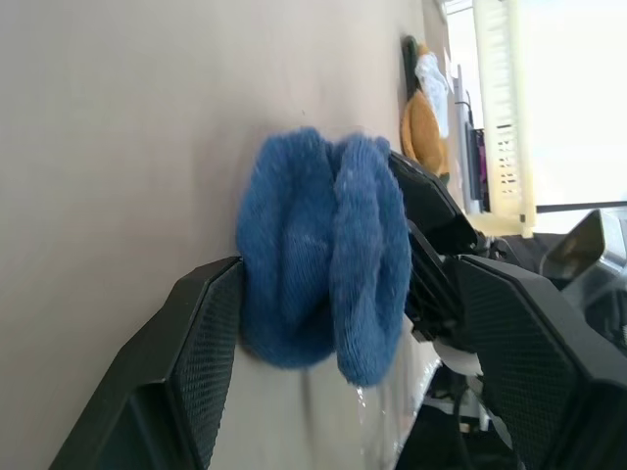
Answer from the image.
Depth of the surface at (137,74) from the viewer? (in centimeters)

About 8.5 cm.

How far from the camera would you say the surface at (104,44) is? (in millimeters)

About 78 mm.

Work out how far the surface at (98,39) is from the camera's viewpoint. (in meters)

About 0.077 m.

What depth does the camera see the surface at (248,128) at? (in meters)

About 0.118 m.

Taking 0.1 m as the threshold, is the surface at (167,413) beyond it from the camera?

No.

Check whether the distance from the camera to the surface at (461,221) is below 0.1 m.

No.

